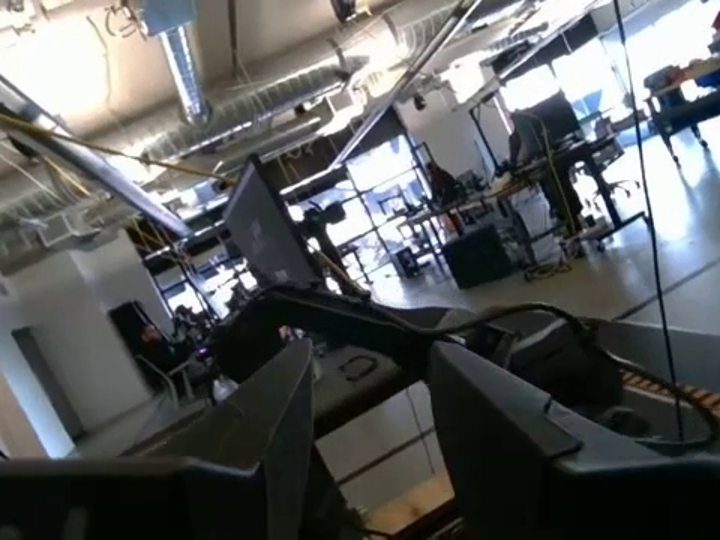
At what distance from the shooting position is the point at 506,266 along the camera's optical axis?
16.558 ft

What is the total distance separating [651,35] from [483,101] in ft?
5.632

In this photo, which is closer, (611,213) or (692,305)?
(692,305)

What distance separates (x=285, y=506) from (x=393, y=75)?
5326mm

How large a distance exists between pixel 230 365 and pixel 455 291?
15.710 ft

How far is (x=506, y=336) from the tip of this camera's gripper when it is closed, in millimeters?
398

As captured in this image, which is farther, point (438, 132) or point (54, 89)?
point (438, 132)

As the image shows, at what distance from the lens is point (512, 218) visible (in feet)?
16.282

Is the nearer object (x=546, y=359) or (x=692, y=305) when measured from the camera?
(x=546, y=359)

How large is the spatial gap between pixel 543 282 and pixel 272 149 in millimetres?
3193

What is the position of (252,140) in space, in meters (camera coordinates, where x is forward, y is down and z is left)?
(5.316, -1.438, 1.194)

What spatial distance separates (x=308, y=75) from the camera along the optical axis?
4268 mm

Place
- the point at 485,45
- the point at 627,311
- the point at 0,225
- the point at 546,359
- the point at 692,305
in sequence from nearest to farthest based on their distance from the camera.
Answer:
1. the point at 546,359
2. the point at 692,305
3. the point at 627,311
4. the point at 0,225
5. the point at 485,45

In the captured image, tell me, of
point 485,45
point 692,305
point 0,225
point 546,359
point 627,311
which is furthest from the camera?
point 485,45

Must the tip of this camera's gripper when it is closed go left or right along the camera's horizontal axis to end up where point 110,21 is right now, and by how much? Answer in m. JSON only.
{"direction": "left", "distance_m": 1.549}

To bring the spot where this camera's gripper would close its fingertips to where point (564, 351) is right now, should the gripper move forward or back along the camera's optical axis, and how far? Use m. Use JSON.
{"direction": "forward", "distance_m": 0.308}

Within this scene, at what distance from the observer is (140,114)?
157.68 inches

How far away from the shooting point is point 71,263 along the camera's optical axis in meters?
5.544

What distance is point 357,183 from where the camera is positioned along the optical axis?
5.492 meters

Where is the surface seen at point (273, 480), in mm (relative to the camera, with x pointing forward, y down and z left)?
(61, 27, 11)

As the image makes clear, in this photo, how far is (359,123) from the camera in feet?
17.882

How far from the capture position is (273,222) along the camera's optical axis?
0.996 m

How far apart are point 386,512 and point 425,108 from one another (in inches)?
202.90

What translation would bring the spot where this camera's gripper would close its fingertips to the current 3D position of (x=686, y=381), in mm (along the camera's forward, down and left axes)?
(2083, 471, -1422)

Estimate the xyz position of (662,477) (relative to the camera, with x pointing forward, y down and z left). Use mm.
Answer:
(44, 19, -27)

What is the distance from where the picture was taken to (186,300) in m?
5.293

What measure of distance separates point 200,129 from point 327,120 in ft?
5.351
